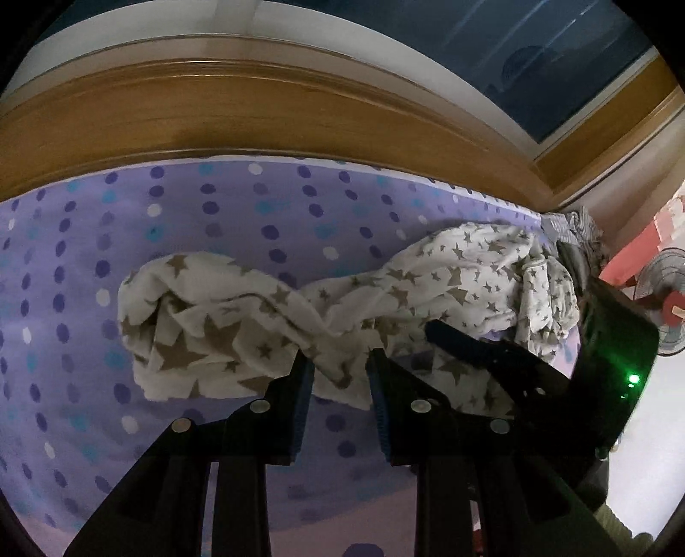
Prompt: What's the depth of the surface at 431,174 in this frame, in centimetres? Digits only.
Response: 32.5

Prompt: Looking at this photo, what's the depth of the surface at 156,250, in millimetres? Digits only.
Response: 160

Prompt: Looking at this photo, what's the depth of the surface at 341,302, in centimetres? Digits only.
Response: 18.6

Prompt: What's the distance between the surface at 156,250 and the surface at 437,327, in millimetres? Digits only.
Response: 220

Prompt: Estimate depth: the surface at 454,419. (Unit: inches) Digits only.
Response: 2.8

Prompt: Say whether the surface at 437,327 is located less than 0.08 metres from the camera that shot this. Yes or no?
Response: no

